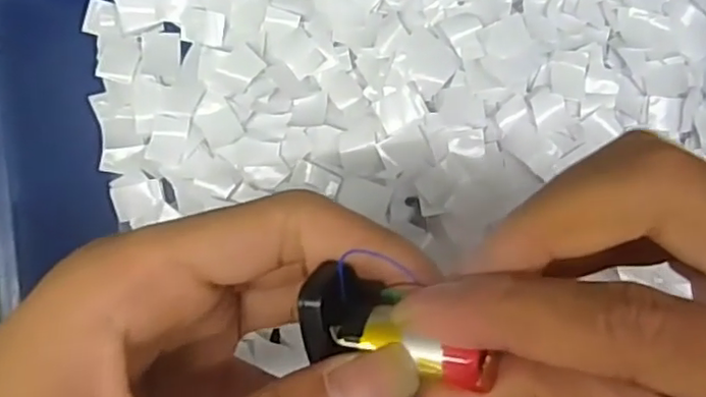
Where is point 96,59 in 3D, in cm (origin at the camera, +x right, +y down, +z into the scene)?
(-10.6, -6.1, 28.6)

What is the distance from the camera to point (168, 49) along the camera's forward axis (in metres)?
0.284

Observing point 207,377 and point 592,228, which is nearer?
point 592,228

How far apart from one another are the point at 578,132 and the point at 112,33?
203mm

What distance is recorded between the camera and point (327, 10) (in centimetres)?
25.6

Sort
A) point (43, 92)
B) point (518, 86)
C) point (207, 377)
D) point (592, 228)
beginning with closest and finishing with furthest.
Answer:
1. point (592, 228)
2. point (207, 377)
3. point (518, 86)
4. point (43, 92)

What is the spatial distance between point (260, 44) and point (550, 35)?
0.410 ft

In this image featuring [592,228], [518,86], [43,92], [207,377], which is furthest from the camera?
[43,92]

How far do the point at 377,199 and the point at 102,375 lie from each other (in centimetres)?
13.4

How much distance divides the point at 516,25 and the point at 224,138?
133mm

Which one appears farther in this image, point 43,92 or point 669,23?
point 43,92

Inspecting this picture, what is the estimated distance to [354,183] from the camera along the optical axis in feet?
0.855

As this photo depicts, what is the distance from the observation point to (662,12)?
0.243 meters

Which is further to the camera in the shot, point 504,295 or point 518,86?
point 518,86

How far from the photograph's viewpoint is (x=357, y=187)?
260 mm

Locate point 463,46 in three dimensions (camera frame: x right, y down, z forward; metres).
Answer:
(0.045, -0.062, 0.241)

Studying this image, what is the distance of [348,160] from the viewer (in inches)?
10.17

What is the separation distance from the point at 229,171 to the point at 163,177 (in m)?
0.028

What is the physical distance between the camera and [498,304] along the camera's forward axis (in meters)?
0.120

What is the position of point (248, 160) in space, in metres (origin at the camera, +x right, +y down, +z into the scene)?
(-0.042, -0.017, 0.274)

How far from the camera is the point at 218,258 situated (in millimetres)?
149

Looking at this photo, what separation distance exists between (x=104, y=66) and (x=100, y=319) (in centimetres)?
17.6

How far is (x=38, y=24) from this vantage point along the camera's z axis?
271mm
